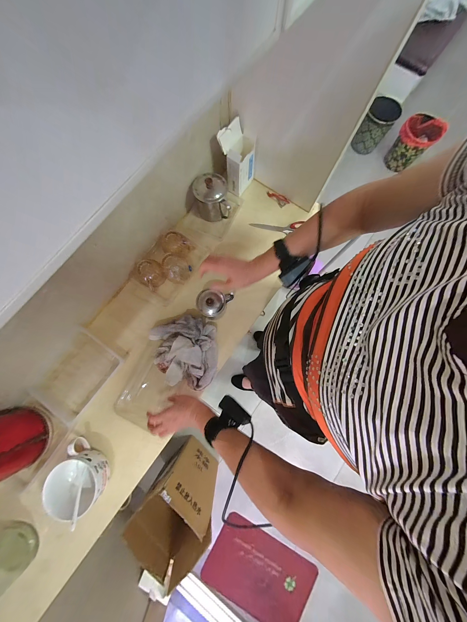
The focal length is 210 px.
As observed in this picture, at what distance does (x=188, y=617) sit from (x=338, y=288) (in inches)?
78.20

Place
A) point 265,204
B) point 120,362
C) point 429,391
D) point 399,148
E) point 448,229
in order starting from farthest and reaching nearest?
point 399,148
point 265,204
point 120,362
point 448,229
point 429,391

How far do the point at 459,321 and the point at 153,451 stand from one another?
2.366ft

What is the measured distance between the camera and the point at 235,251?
673 millimetres

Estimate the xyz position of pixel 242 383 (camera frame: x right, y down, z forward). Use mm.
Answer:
(55, 461, 1320)

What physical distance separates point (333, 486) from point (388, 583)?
15.6 centimetres

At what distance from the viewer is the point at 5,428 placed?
497 millimetres

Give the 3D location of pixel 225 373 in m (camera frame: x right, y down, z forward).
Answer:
(-0.048, 0.401, 1.330)

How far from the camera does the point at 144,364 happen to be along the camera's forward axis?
0.616 m

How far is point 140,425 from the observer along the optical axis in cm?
58.3

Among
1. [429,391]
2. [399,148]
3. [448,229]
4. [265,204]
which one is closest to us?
[429,391]

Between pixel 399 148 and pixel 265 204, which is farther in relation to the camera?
pixel 399 148

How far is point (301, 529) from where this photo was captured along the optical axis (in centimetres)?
25.3

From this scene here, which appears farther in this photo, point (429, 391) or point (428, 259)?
point (428, 259)

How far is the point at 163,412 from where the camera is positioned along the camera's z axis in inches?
19.26

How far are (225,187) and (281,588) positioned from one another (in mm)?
1957

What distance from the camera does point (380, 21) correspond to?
1.068 ft

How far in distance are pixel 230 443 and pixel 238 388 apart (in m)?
0.957

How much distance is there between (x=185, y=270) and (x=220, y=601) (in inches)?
69.58

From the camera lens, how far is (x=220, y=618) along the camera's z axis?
42.79 inches

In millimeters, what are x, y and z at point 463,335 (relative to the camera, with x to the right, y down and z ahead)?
(160, 17, 144)

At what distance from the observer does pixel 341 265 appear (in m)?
0.797

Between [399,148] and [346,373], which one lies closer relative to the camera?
[346,373]
